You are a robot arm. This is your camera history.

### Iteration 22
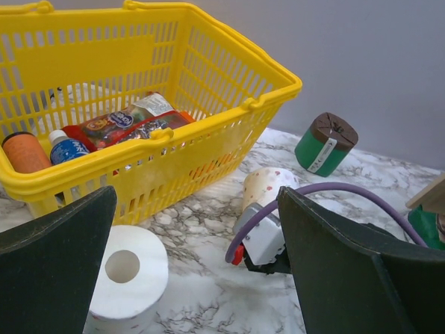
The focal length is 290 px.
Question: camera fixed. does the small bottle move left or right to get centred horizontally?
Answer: Right.


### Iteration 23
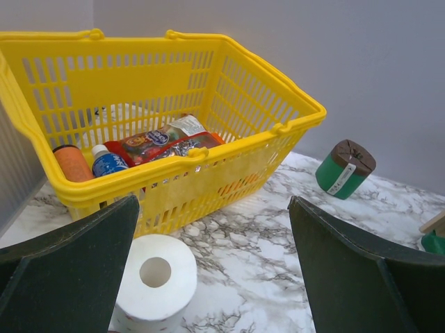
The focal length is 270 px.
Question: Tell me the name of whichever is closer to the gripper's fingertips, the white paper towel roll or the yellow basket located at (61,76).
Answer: The white paper towel roll.

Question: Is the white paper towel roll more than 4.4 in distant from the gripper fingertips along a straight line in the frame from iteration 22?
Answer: Yes.

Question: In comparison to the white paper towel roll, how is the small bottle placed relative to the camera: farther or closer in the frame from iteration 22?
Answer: Farther.

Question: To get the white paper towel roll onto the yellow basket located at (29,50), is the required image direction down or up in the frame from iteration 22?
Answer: Up.

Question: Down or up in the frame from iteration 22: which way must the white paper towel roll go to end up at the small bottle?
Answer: Up.

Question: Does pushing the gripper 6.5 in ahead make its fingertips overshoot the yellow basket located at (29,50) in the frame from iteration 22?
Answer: No.

